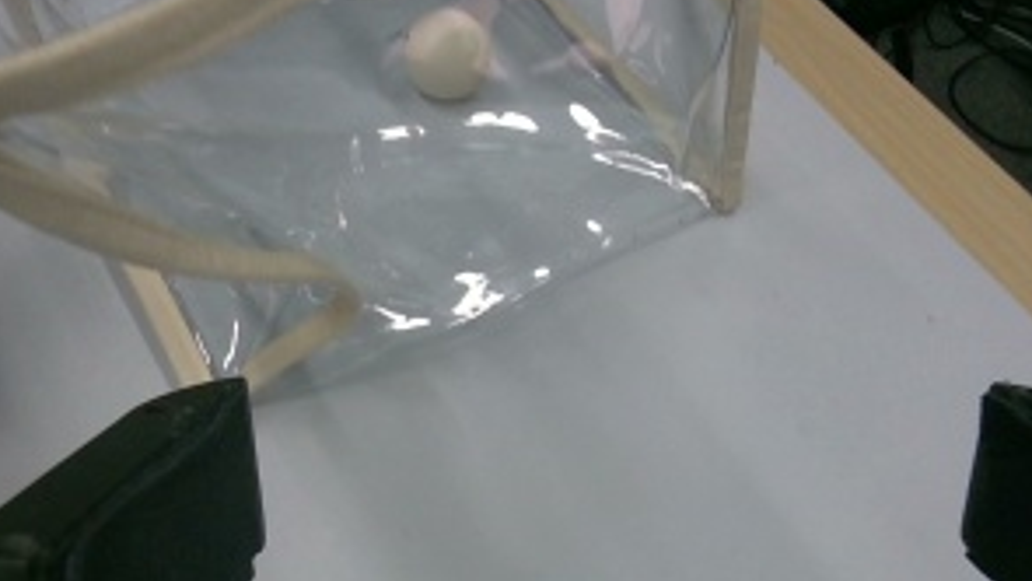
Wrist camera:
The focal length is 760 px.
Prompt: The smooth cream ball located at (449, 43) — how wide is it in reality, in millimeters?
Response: About 42mm

